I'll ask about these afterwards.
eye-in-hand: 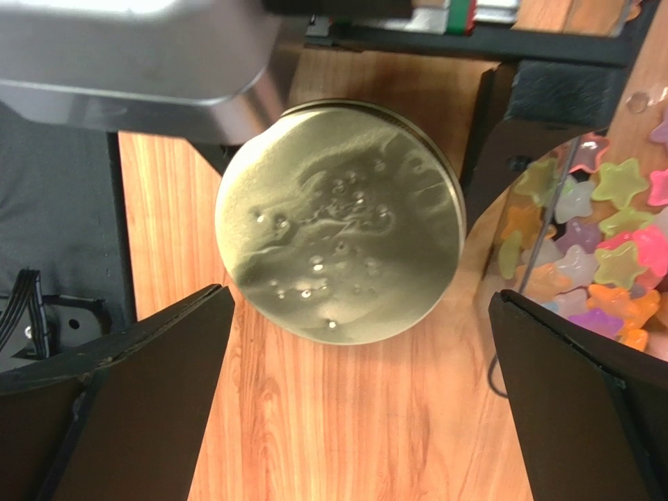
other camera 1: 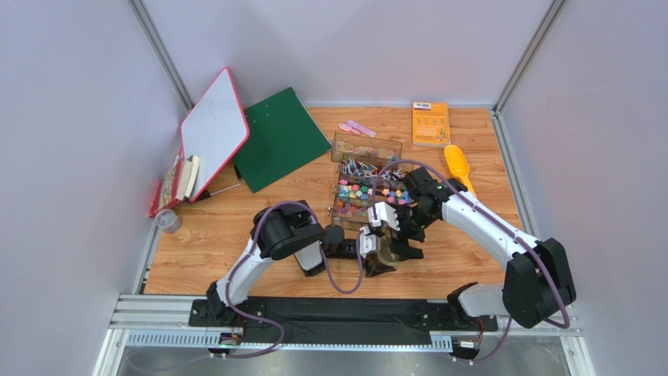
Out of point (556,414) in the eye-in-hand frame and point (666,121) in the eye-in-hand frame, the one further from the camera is point (666,121) in the eye-in-hand frame.
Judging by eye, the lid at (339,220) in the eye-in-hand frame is 0.143 m from the camera.
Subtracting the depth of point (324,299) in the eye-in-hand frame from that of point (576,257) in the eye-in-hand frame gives 0.035 m.
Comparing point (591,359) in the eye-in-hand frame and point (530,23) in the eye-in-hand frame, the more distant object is point (530,23) in the eye-in-hand frame.
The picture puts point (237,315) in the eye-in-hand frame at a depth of 0.244 m.
